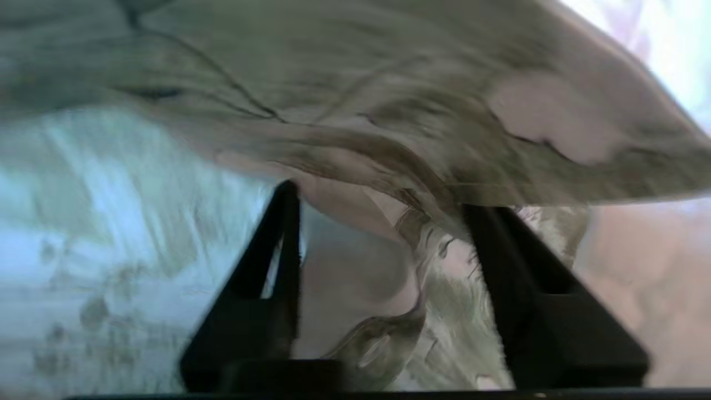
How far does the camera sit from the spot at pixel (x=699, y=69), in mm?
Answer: about 243 mm
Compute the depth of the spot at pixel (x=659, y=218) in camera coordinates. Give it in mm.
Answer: about 238 mm
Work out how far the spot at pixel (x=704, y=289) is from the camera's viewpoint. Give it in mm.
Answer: about 223 mm
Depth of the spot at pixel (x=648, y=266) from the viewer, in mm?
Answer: about 240 mm
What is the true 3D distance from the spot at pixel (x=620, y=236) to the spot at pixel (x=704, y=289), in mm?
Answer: about 53 mm
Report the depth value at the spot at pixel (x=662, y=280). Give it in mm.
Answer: about 235 mm
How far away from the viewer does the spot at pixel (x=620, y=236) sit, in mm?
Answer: about 250 mm
